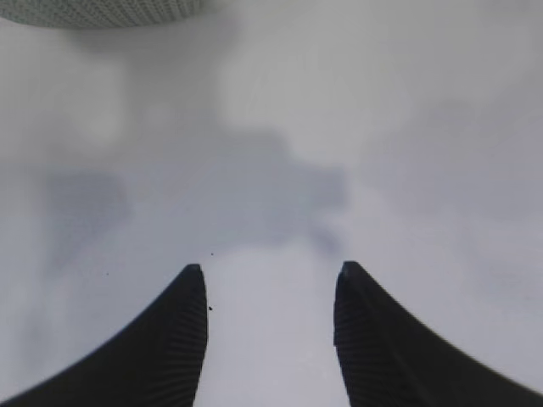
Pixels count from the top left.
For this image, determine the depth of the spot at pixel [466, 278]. Its depth is about 23.2 cm.
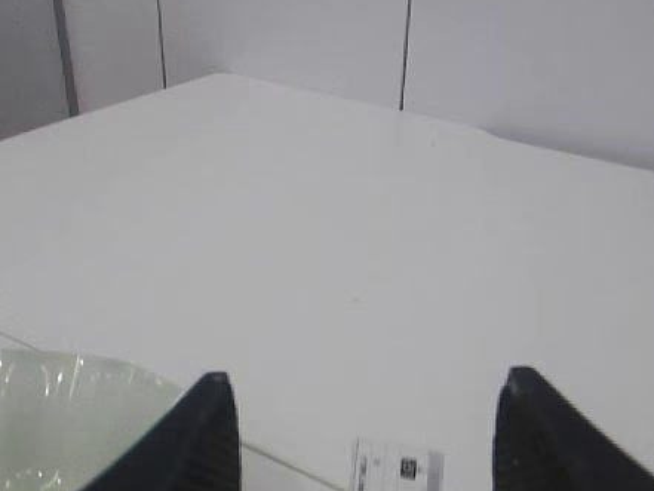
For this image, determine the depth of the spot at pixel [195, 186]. Its depth is about 72.5 cm.
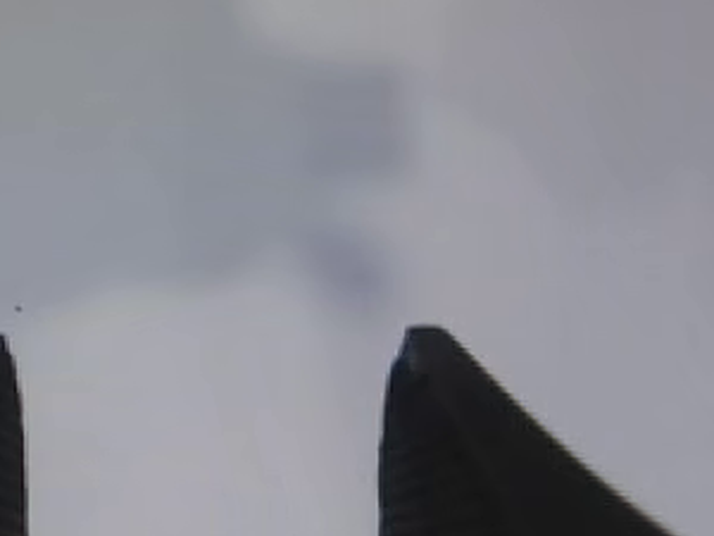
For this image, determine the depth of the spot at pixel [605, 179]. Its depth is about 24.3 cm.
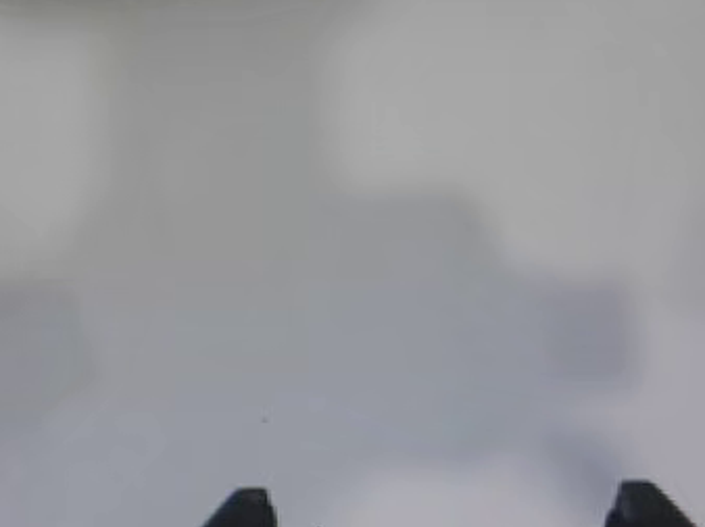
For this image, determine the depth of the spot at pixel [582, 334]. Its depth is about 23.3 cm.
